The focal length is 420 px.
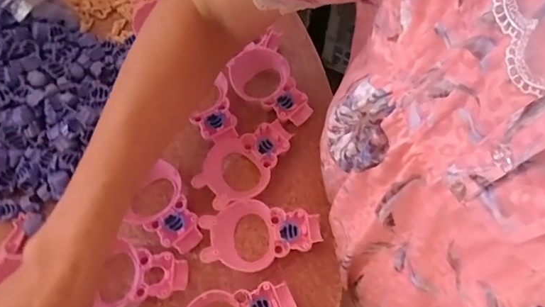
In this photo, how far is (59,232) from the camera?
0.278 m

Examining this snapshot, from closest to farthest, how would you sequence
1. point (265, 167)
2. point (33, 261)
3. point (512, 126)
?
point (512, 126) → point (33, 261) → point (265, 167)

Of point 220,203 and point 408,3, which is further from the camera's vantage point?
point 220,203

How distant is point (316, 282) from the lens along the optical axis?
37.0 centimetres

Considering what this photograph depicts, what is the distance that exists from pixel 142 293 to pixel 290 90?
234mm

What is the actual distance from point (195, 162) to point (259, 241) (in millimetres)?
101

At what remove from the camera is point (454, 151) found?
0.737 feet

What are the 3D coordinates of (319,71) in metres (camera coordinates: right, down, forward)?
(0.052, -0.089, 0.457)

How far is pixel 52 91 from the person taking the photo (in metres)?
0.403

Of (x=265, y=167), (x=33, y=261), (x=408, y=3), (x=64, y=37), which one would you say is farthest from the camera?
(x=64, y=37)

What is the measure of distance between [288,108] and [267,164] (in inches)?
2.58

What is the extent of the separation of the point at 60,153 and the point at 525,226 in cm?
37.0

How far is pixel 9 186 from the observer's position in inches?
15.22

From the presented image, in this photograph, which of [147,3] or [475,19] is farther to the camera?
[147,3]

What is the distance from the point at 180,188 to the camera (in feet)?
1.262

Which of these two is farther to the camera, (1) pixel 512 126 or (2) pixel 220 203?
(2) pixel 220 203

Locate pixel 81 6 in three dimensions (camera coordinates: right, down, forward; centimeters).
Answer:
(-22.1, -17.0, 48.2)

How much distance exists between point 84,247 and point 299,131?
0.748 ft

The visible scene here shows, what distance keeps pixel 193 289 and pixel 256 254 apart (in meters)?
0.062

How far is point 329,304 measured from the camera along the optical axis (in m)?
0.359

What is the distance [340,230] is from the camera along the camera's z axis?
356 millimetres

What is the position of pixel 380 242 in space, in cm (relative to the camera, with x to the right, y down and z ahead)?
(8.4, 6.9, 32.5)

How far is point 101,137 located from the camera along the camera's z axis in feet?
0.995
